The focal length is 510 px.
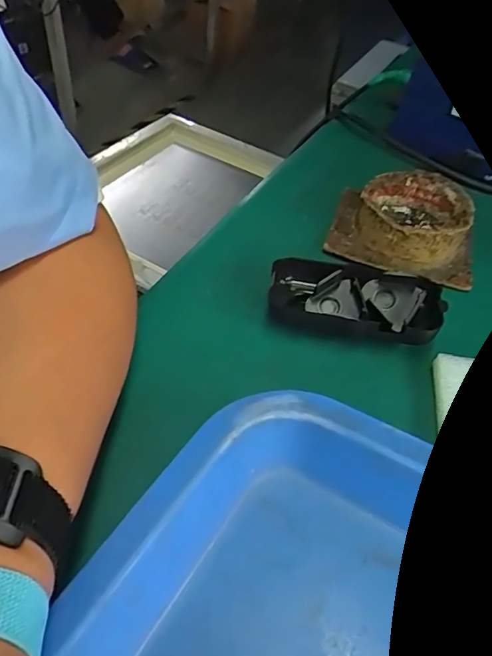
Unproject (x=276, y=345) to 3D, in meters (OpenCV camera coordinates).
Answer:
(0.020, 0.011, 0.327)

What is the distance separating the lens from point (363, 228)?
38.5cm

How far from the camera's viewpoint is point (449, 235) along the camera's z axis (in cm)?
35.7

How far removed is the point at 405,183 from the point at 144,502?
0.33 m

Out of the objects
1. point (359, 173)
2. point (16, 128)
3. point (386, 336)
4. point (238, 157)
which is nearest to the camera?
point (16, 128)

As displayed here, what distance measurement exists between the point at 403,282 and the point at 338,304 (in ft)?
0.15

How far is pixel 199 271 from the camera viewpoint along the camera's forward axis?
367 mm

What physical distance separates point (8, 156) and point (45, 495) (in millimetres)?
144

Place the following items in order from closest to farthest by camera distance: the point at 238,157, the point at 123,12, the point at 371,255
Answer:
the point at 371,255 → the point at 238,157 → the point at 123,12

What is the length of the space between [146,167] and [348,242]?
599mm

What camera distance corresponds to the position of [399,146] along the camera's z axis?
1.647ft

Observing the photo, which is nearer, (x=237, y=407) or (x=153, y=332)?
(x=237, y=407)

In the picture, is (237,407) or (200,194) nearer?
(237,407)

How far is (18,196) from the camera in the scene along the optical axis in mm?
232

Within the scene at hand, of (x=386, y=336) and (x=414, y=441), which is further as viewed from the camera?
(x=386, y=336)

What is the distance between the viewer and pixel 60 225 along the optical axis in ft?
0.85

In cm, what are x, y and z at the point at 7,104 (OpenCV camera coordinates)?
(-10.2, -9.5, 21.6)

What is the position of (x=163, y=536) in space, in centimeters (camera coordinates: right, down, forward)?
(-3.4, 8.7, 21.0)

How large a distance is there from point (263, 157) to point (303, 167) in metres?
0.48

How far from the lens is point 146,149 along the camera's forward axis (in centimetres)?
94.8

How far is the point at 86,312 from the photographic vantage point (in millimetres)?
269

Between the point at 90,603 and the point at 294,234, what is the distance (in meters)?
0.29

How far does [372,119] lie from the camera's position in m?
0.53
